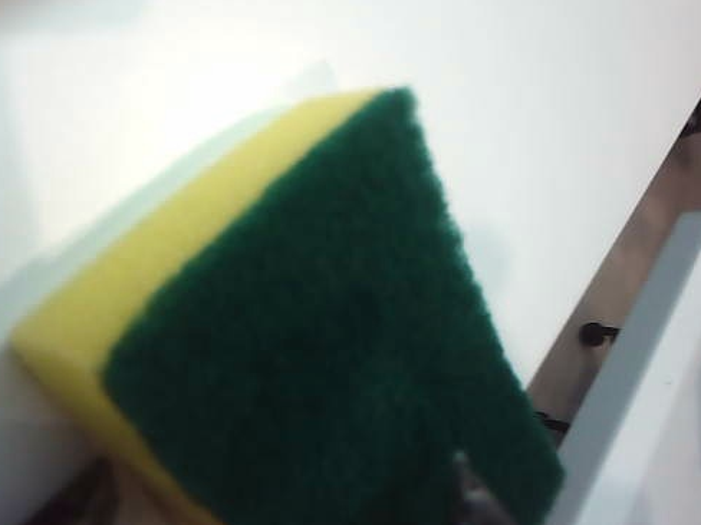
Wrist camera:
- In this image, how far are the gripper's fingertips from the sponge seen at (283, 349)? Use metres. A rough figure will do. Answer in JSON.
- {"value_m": 0.02}
